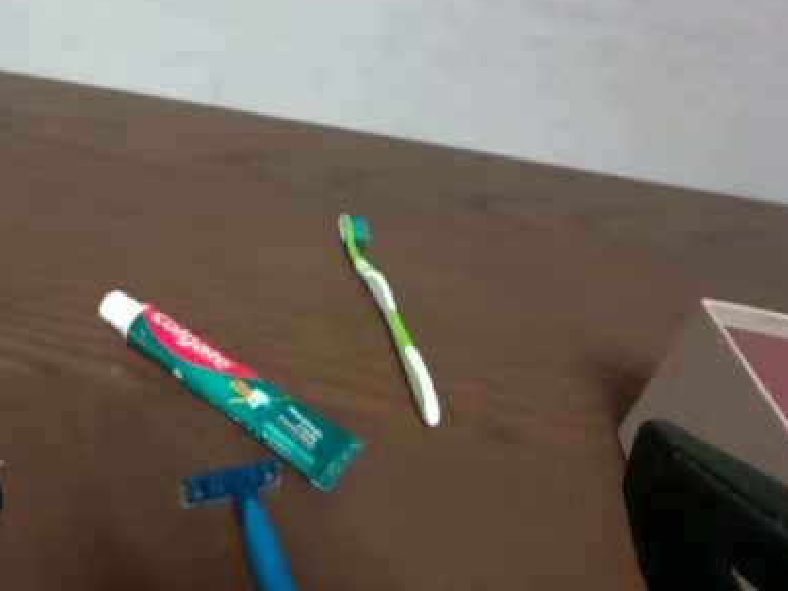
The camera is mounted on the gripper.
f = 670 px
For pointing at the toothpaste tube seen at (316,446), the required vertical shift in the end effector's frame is down.
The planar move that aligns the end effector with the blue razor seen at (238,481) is 1.0 inches left and 5.9 inches down.
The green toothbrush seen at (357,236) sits 14.0 inches from the gripper's fingertips.
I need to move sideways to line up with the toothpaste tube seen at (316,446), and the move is 0.3 inches right.
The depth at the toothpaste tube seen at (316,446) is 11.5 inches.
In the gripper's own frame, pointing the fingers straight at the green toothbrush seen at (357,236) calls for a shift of 1.6 inches right and 5.2 inches down.
